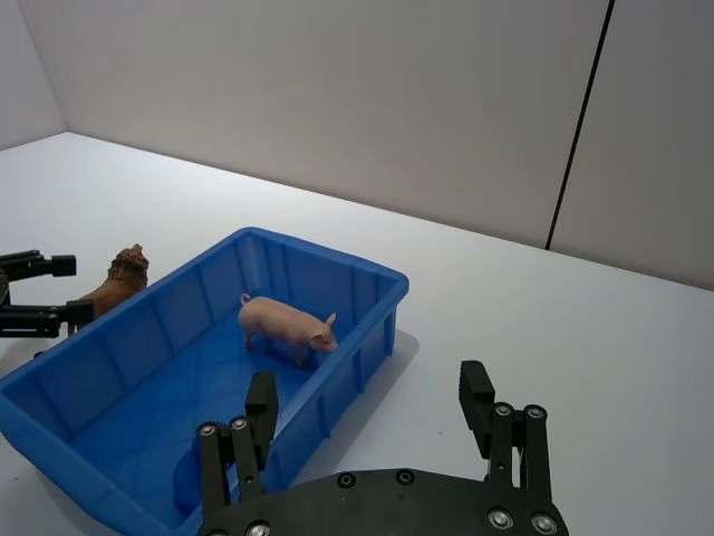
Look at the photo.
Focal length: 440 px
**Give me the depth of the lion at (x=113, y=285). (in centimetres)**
39 cm.

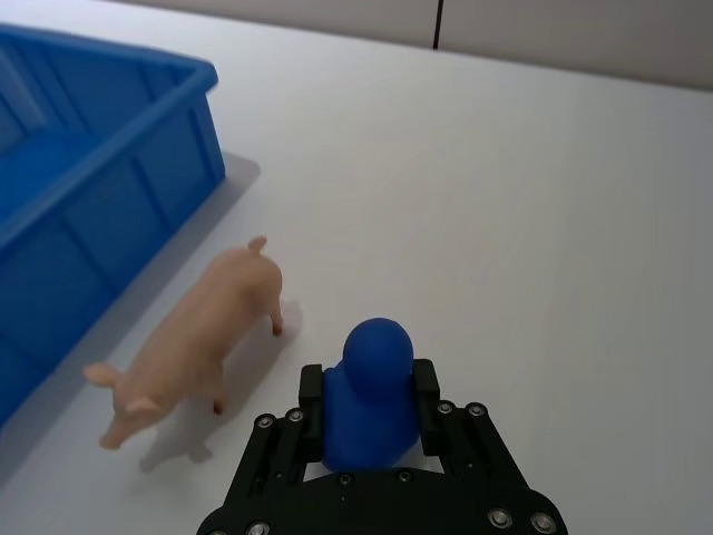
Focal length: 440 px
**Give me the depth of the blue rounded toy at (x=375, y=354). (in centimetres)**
16 cm.

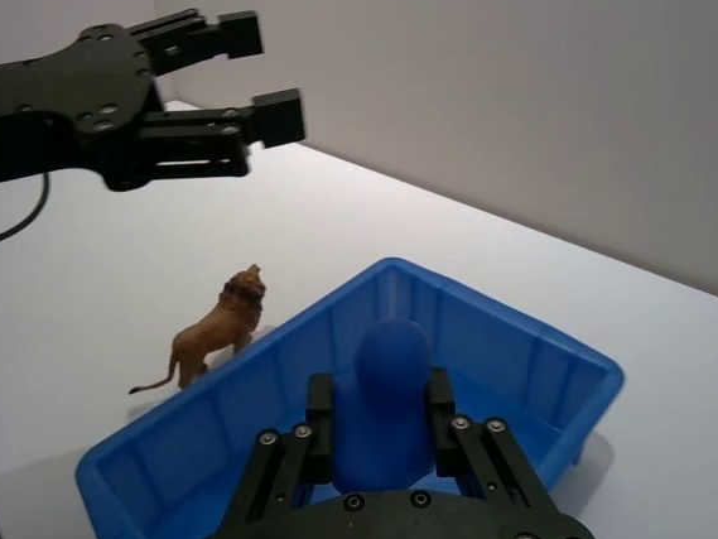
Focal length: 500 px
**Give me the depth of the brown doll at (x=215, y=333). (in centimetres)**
35 cm.

